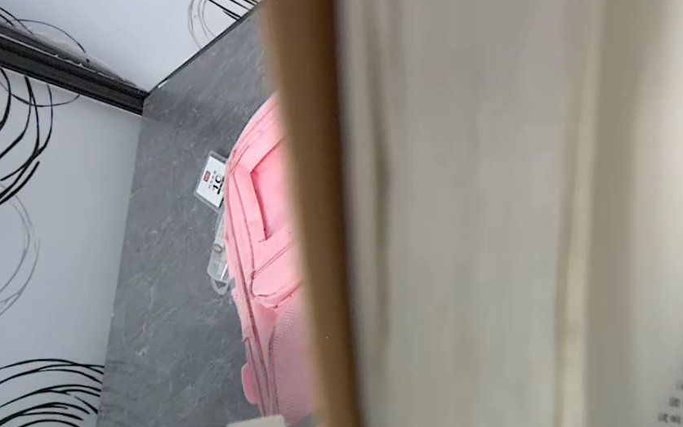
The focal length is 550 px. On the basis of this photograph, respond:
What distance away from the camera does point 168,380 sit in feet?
2.335

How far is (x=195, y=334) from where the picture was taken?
0.689 metres

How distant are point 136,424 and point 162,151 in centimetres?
35.1

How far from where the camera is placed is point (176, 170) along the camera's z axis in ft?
2.750

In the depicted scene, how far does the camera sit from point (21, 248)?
0.902 m

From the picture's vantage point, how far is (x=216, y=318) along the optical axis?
66.3 centimetres

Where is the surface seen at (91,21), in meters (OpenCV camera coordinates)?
(-0.343, -0.265, 0.911)

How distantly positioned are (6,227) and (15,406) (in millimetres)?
224

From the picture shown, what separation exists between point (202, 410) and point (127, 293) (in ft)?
0.892

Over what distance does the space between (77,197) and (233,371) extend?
47.7 centimetres

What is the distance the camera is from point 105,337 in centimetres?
93.3

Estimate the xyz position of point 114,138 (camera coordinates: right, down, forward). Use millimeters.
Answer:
(-346, -117, 1015)

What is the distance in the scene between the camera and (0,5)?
907mm

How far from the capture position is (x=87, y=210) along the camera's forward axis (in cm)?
96.3

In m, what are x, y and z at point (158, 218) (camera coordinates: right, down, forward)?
(-0.232, 0.004, 0.841)

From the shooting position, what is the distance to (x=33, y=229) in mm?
915
